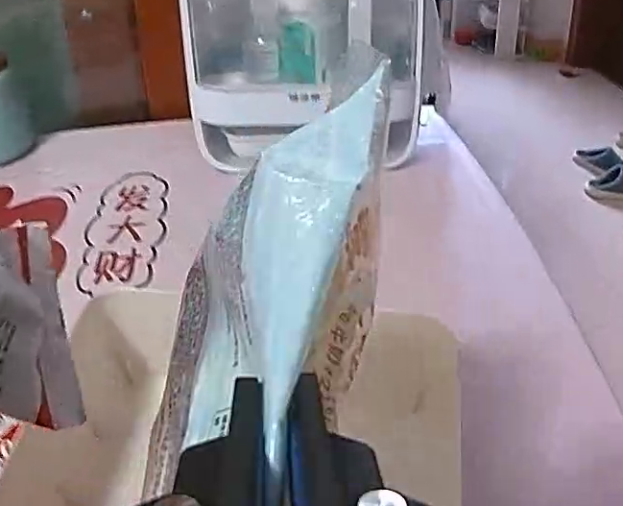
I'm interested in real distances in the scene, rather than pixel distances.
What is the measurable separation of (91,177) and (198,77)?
0.622ft

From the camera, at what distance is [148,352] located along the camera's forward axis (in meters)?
0.414

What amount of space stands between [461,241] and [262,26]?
11.72 inches

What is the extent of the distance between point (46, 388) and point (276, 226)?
0.111 m

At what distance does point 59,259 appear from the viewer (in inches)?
21.40

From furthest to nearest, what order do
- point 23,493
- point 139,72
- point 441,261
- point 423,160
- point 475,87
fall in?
point 475,87
point 139,72
point 423,160
point 441,261
point 23,493

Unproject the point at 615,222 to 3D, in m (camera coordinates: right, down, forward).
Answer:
(1.030, -0.097, 1.793)

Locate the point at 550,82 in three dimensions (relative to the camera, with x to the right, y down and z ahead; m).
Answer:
(1.232, -0.859, 2.737)

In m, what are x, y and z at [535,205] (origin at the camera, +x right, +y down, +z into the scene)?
(0.752, -0.153, 1.866)

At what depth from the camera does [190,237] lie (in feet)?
1.865

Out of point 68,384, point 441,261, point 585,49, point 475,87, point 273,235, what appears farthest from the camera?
point 585,49

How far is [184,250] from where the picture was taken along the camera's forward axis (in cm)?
55.3

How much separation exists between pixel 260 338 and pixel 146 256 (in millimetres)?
452

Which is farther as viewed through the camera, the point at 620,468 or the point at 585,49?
the point at 585,49

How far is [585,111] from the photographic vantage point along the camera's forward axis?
2458mm

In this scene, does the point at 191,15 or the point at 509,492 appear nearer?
the point at 509,492

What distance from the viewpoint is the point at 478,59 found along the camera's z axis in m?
2.958

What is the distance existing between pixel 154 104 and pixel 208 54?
243 millimetres

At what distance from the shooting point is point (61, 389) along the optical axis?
0.190m

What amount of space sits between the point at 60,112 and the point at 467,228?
1.994 feet

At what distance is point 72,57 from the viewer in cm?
75.6

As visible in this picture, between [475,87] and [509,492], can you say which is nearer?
[509,492]

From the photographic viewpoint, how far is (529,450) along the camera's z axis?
37.5cm
